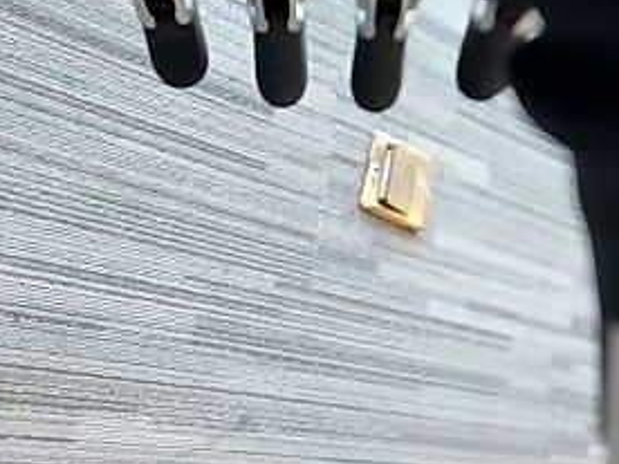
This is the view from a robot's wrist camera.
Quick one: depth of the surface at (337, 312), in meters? 0.853
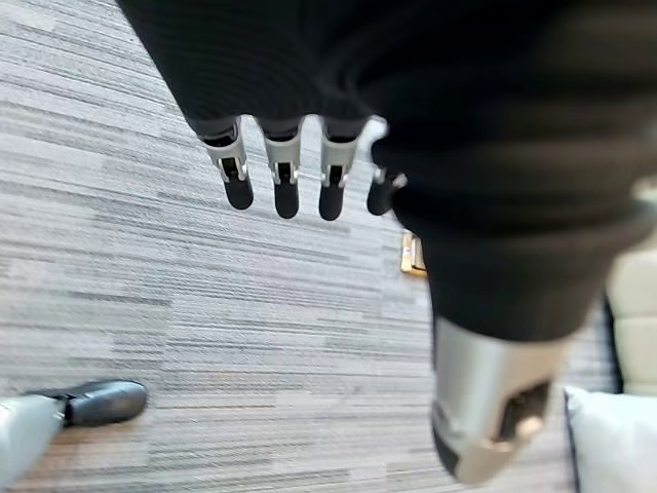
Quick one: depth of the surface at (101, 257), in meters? 0.543
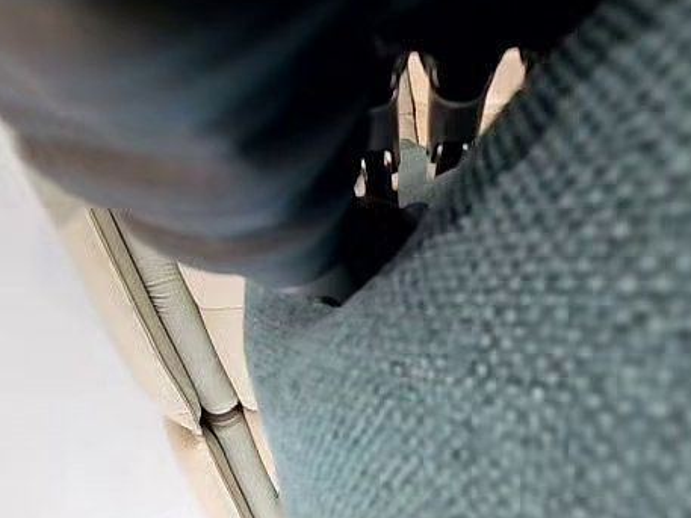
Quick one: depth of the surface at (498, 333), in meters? 0.097
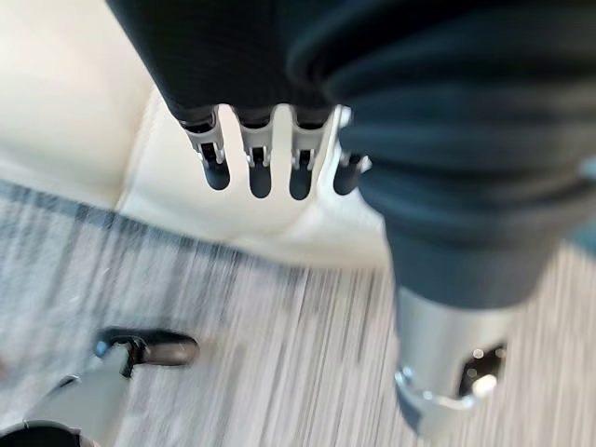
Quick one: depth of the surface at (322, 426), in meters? 0.799
